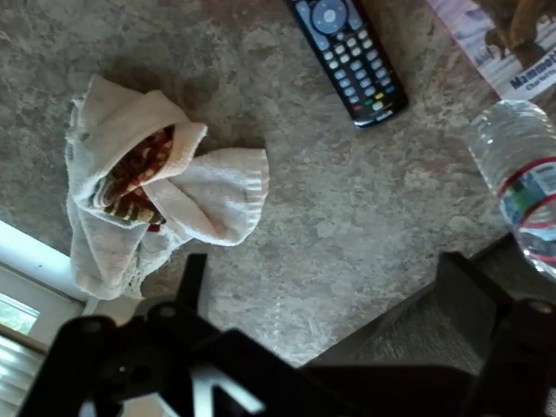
Prompt: camera to the crumpled white cloth at (219, 190) distance pls
[mm] Roughly is fine. Digits only.
Response: 424

Prompt: Is the spot at pixel (409, 375) farther from the camera than the spot at pixel (492, 35)?
Response: no

Prompt: Check which of the spot at pixel (263, 282) and the spot at pixel (302, 155) is farther from the camera.
Response: spot at pixel (263, 282)

Prompt: Out of the spot at pixel (2, 23) and the spot at pixel (382, 377), which one is the farther away?
Response: spot at pixel (2, 23)

